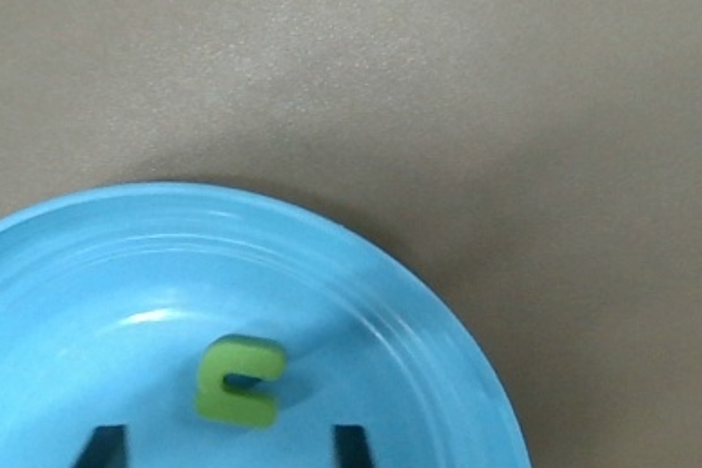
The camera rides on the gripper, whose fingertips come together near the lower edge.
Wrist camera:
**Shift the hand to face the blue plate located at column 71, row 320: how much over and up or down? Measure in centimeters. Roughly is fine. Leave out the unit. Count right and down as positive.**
[-5, -2]

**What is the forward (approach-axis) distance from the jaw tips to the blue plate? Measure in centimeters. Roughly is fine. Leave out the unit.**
4

